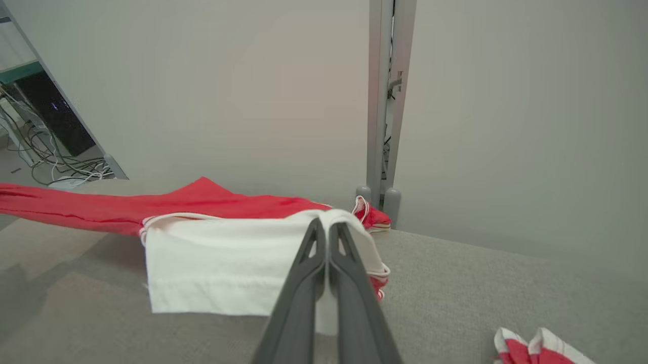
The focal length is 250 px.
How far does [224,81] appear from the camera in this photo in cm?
40.5

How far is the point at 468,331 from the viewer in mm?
232

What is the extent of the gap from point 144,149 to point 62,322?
1.331ft

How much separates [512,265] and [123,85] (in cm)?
70.7

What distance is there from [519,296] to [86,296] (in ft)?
1.683

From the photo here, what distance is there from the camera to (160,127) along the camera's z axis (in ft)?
1.667

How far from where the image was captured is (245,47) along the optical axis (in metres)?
0.369

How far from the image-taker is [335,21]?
31.9 cm

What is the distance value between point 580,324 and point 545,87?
0.893 feet

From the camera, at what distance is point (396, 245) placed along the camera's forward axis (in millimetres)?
329

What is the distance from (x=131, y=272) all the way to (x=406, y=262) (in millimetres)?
358

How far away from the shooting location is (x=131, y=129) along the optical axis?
0.539 metres

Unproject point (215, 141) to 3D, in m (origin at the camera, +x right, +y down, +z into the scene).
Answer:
(-0.211, -0.120, 0.491)

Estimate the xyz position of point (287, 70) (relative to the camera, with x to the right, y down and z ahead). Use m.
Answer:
(-0.053, -0.200, 0.377)

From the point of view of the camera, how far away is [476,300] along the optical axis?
0.842 feet

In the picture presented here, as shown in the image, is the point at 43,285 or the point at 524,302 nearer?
the point at 524,302

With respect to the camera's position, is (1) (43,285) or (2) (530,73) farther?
(1) (43,285)

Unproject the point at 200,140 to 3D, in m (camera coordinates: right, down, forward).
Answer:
(-0.245, -0.125, 0.499)

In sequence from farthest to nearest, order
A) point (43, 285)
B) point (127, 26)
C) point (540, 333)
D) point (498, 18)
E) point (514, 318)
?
point (127, 26) > point (43, 285) > point (498, 18) > point (514, 318) > point (540, 333)

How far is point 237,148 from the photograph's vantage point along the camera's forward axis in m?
0.495

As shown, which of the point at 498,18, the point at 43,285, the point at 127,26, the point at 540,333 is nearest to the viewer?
the point at 540,333

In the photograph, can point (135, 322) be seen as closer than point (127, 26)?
Yes

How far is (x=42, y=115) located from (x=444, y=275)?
5.548ft
